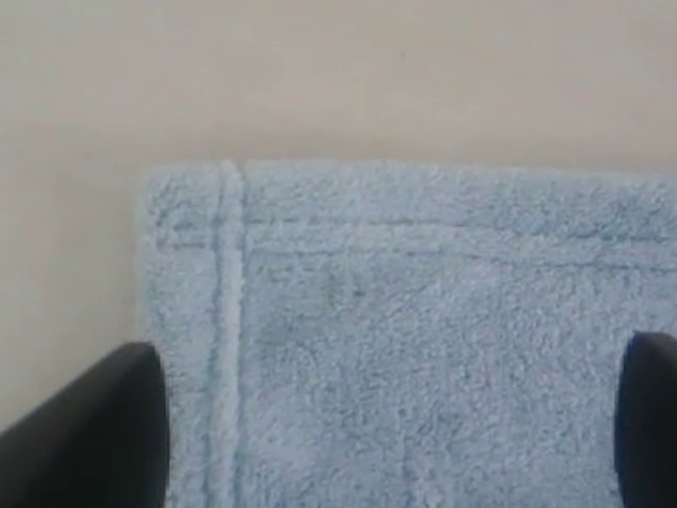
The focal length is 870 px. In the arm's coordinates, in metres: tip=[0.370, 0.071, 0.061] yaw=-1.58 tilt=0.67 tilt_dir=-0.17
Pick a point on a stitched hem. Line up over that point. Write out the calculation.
Stitched hem: at (228, 357)
Going straight down, the gripper lands at: (355, 457)
Error right in the picture ≈ -0.028 m
Error up in the picture ≈ 0.021 m
Picture right, in the arm's axes = (cos(yaw), sin(yaw)) = (cos(-1.58), sin(-1.58)) = (-0.009, -1.000)
Picture up, in the arm's axes = (-sin(yaw), cos(yaw)) = (1.000, -0.009)
Move = error right × picture right + error up × picture up = -0.028 × (-0.009, -1.000) + 0.021 × (1.000, -0.009) = (0.021, 0.028) m
Goal = tip + move = (0.370, 0.071) + (0.021, 0.028) = (0.391, 0.099) m
Length of the move = √(0.021² + 0.028²) = 0.035 m
Lined up before the move (within 0.02 m)? 0.035 ≥ 0.02, so no
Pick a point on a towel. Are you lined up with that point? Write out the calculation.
Towel: at (451, 391)
Going straight down, the gripper lands at: (355, 457)
Error right in the picture ≈ 0.022 m
Error up in the picture ≈ 0.014 m
Picture right, in the arm's axes = (cos(yaw), sin(yaw)) = (cos(-1.58), sin(-1.58)) = (-0.009, -1.000)
Picture up, in the arm's axes = (-sin(yaw), cos(yaw)) = (1.000, -0.009)
Move = error right × picture right + error up × picture up = 0.022 × (-0.009, -1.000) + 0.014 × (1.000, -0.009) = (0.014, -0.022) m
Goal = tip + move = (0.370, 0.071) + (0.014, -0.022) = (0.384, 0.049) m
Length of the move = √(0.014² + (-0.022)²) = 0.026 m
Lined up (within 0.02 m)? 0.026 ≥ 0.02, so no
